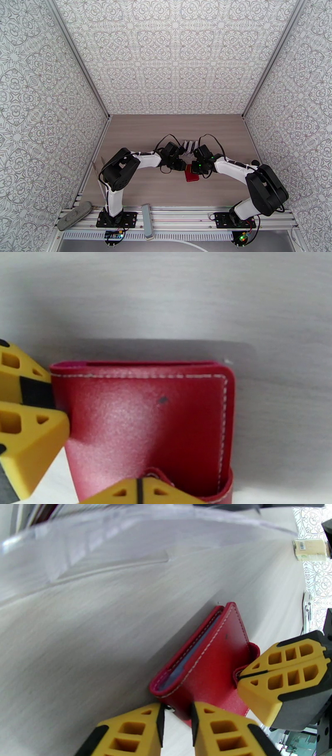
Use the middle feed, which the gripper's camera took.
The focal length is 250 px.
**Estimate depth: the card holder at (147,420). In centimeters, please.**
~8.7 cm.

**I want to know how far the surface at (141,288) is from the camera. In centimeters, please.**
~8.9 cm.

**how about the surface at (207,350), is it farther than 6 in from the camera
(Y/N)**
N.

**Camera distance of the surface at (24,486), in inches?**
~2.9 in.

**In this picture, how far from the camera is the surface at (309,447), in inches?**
~3.4 in.

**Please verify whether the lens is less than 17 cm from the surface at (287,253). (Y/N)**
Y.

